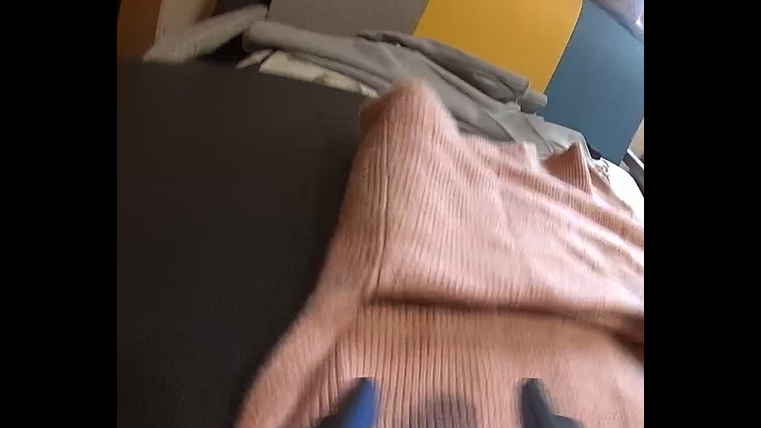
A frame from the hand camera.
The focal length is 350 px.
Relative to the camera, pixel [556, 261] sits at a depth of nineteen centimetres.
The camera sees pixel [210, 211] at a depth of eighteen centimetres.
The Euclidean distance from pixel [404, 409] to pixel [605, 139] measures one hundred eight centimetres.
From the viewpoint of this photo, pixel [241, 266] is sixteen centimetres away.
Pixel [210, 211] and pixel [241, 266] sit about four centimetres from each other.
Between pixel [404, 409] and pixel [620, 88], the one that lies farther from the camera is pixel [620, 88].
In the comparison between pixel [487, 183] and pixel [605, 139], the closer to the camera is pixel [487, 183].
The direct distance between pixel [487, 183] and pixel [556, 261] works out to seven centimetres.
